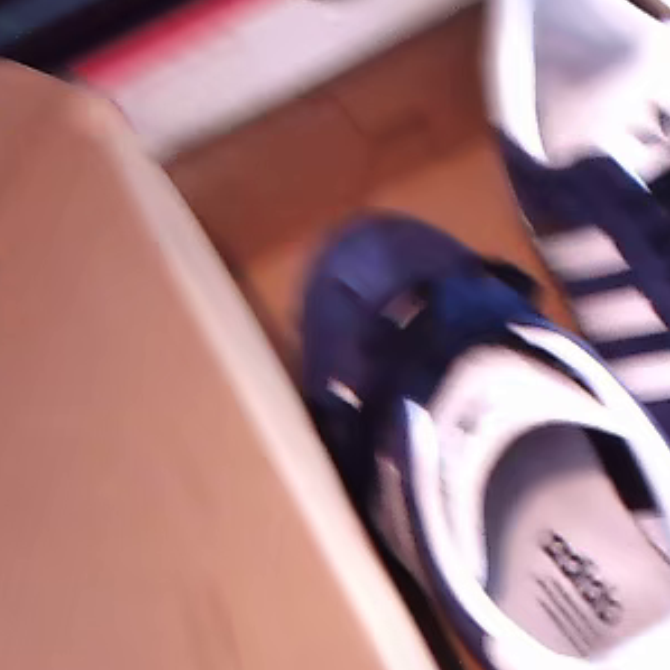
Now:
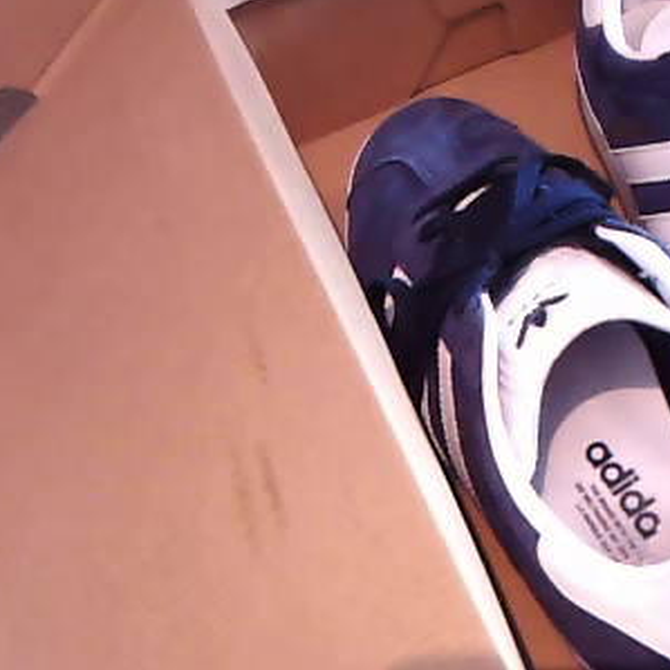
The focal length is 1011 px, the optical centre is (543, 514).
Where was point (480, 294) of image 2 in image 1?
[417, 407]
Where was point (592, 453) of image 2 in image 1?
[550, 546]
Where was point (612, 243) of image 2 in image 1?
[537, 344]
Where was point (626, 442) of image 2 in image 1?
[580, 532]
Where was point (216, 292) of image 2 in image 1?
[162, 434]
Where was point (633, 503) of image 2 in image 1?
[592, 591]
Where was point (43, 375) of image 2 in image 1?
[12, 526]
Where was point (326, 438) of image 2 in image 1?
[270, 568]
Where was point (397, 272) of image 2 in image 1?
[345, 390]
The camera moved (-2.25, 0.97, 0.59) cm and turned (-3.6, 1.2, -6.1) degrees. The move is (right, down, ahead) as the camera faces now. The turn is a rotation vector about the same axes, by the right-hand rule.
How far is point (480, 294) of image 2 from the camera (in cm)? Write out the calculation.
Match in image 1: (417, 407)
Lens distortion: small
Without the rotation = (417, 407) rotated by (3.6, -1.2, 6.1) degrees = (410, 328)
Parallax in x = 410 − 480 = -70 px
Pixels from centre = 410 − 543 = -133 px
Depth = (focal length × move right − pixels from centre × move ahead) / parallax = (1011 × (-2.25) − (-133) × 0.59) / (-70) = (-2274.75 − (-78.47)) / (-70) = -2196.28 / (-70) = 31.4 cm
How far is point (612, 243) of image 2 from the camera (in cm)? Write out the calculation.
Match in image 1: (537, 344)
Lens distortion: small
Without the rotation = (537, 344) rotated by (3.6, -1.2, 6.1) degrees = (537, 277)
Parallax in x = 537 − 612 = -75 px
Pixels from centre = 537 − 543 = -6 px
Depth = (focal length × move right − pixels from centre × move ahead) / parallax = (1011 × (-2.25) − (-6) × 0.59) / (-75) = (-2274.75 − (-3.54)) / (-75) = -2271.21 / (-75) = 30.3 cm
